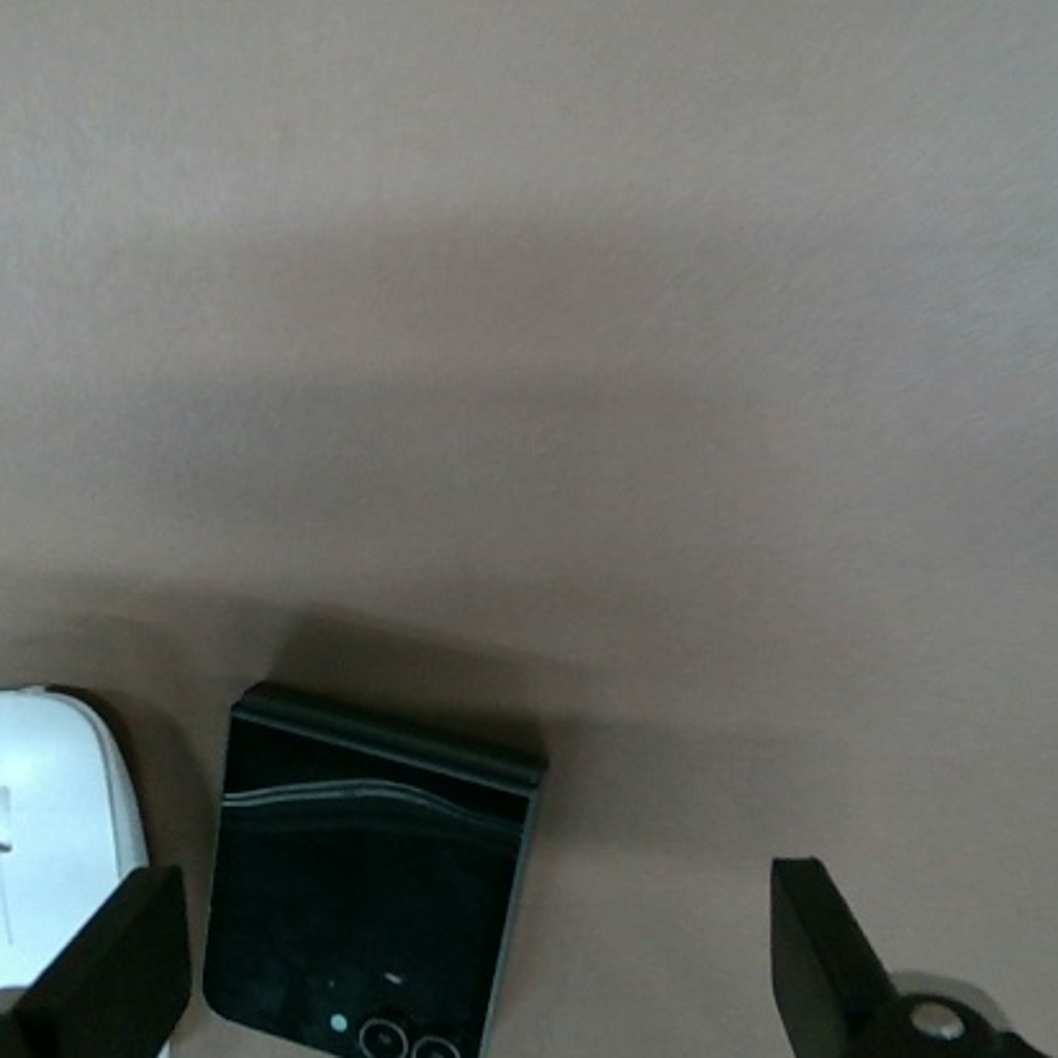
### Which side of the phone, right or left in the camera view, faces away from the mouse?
right

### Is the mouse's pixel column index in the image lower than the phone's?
yes

